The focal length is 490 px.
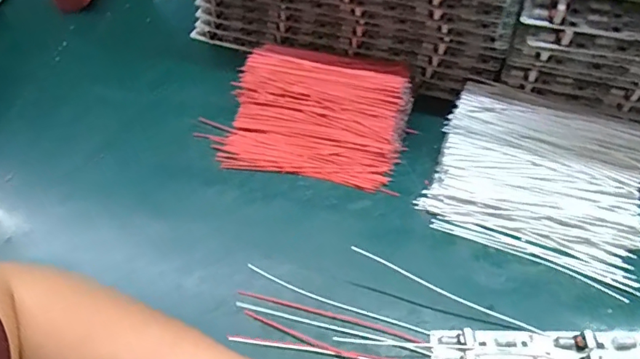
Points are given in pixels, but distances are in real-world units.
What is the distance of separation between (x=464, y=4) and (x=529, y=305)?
0.228 meters

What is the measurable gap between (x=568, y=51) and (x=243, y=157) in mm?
269

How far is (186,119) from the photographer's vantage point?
1.559ft

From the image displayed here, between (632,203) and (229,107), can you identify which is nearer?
(632,203)

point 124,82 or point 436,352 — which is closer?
point 436,352

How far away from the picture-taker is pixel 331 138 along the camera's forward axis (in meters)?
0.425

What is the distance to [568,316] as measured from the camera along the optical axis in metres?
0.338

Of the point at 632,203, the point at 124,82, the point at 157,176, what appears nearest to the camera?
the point at 632,203

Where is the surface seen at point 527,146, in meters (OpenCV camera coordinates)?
(0.164, -0.026, 0.388)

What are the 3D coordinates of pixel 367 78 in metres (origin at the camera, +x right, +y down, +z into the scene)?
(0.042, -0.089, 0.431)

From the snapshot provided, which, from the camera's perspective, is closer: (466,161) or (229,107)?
(466,161)

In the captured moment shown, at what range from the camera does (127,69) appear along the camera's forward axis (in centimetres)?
52.0

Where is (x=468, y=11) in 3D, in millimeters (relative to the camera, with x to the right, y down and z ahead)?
(115, -130, 379)

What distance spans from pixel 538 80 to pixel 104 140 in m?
0.405

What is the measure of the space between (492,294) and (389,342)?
81 millimetres

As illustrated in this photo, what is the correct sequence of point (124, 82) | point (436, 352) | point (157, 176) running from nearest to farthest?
point (436, 352), point (157, 176), point (124, 82)

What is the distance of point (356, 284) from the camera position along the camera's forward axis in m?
0.365

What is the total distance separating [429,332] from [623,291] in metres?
0.139

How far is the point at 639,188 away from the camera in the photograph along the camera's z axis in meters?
0.368

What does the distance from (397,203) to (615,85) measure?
0.191 meters

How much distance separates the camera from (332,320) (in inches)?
13.87

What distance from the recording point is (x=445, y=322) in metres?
0.342

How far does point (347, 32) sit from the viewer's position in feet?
1.516
